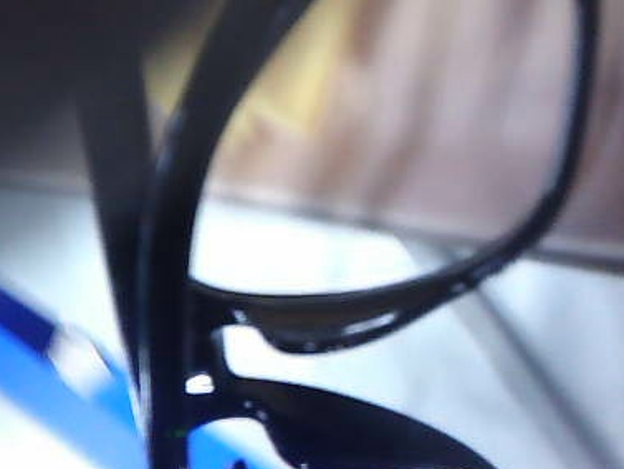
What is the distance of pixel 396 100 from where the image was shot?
108 mm

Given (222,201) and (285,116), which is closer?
(285,116)

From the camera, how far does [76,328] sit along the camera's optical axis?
0.699 feet

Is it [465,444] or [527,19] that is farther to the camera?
[465,444]

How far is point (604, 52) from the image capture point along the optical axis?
0.089 m

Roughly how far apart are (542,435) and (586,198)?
0.052 m

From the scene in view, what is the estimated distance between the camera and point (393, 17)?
0.329 feet

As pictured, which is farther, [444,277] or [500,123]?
[444,277]

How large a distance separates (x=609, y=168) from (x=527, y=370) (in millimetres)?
43

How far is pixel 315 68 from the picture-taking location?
0.113m

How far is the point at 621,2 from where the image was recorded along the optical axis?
0.085 m

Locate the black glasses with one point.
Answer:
[345, 426]

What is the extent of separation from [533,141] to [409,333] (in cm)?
4.9

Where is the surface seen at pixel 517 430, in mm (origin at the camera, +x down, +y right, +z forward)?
(35, 36, 139)

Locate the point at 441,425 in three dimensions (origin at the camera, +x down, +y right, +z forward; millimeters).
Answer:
(36, 25, 150)

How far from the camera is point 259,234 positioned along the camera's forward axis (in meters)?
0.144

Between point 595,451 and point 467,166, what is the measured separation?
2.24 inches

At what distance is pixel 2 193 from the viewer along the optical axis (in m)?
0.188
